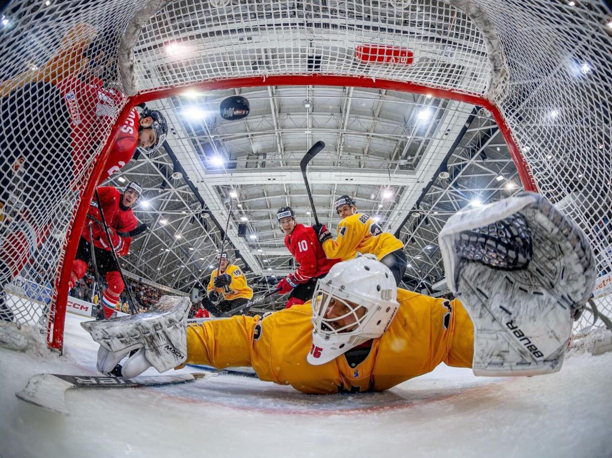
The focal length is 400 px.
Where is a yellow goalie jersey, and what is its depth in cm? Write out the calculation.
Pixel: (294, 342)
Endpoints: (188, 352), (472, 342)
Size in the image = √((472 − 188)² + (352 − 342)²) = 284 px
Actual size ≈ 91.6 cm
Depth = focal length × actual size / size in the image = 400 × 91.6 / 284 = 129.0 cm
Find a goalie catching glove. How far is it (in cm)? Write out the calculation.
Pixel: (518, 282)
Endpoints: (507, 200), (530, 374)
Size in the image = √((530 − 507)² + (374 − 200)²) = 176 px
Actual size ≈ 40.0 cm
Depth = focal length × actual size / size in the image = 400 × 40.0 / 176 = 90.9 cm
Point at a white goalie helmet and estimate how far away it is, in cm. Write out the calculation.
Pixel: (351, 307)
Endpoints: (312, 364), (381, 264)
Size in the image = √((381 − 312)² + (364 − 264)²) = 121 px
Actual size ≈ 36.5 cm
Depth = focal length × actual size / size in the image = 400 × 36.5 / 121 = 120.7 cm
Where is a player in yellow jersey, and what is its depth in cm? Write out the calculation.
Pixel: (390, 321)
Endpoints: (100, 369), (592, 277)
Size in the image = √((592 − 100)² + (369 − 277)²) = 501 px
Actual size ≈ 149.3 cm
Depth = focal length × actual size / size in the image = 400 × 149.3 / 501 = 119.2 cm
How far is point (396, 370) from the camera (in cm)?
125.2
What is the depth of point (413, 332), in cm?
123.5
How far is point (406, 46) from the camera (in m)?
1.639
